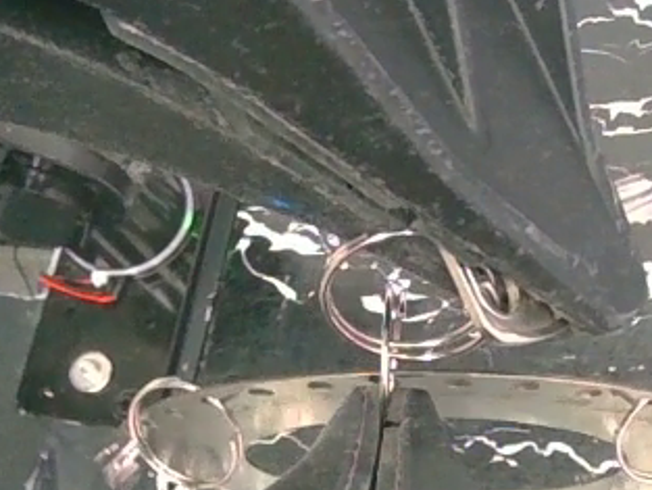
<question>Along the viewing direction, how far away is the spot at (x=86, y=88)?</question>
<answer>4.0 inches</answer>
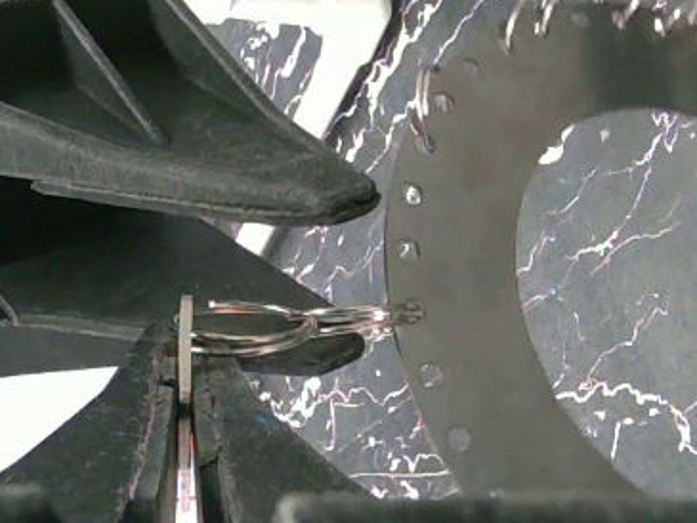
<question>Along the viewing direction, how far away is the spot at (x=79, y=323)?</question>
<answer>6.0 inches</answer>
